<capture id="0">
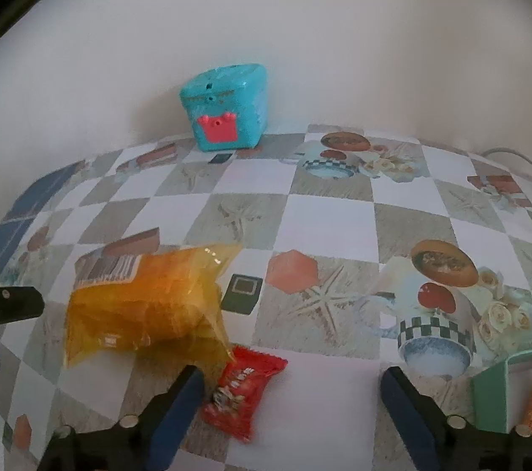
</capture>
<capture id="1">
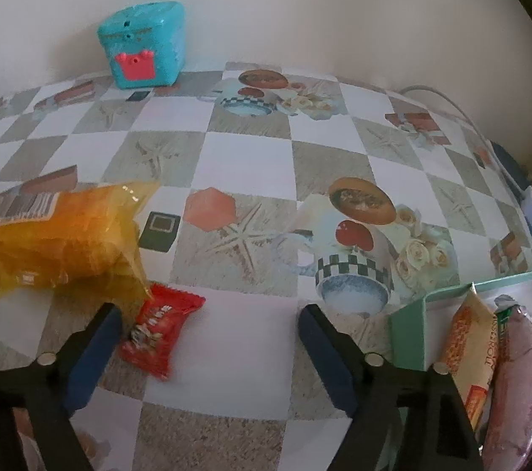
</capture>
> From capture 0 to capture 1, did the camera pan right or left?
Right
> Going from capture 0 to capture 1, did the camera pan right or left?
Right
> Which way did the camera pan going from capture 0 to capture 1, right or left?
Right
